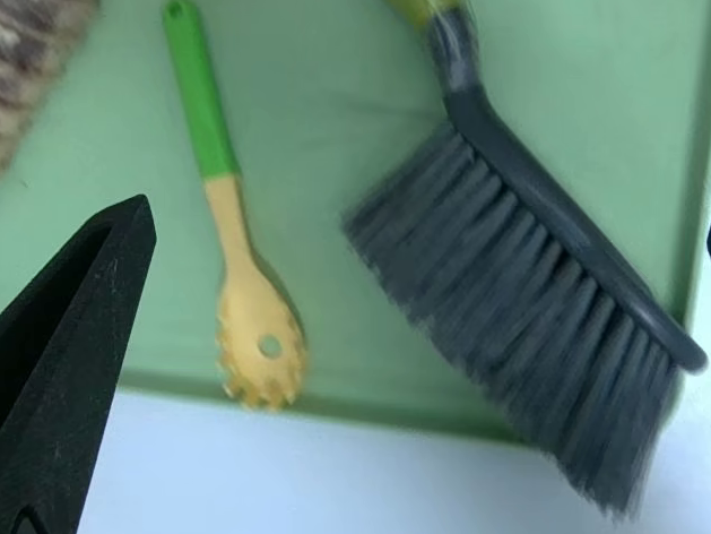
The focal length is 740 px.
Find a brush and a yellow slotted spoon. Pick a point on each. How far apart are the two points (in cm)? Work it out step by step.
Brush: at (497, 266), depth ≈ 26.0 cm
Yellow slotted spoon: at (261, 339), depth ≈ 31.4 cm
Difference in the image plane ≈ 9.7 cm
Depth difference = 31.4 − 26.0 = 5.4 cm
Total distance = √(difference in the image plane² + depth difference²) = √(9.7² + 5.4²) = 11.1 cm
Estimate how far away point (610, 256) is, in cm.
25.2
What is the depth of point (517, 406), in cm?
25.6
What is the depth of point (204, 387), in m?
0.332
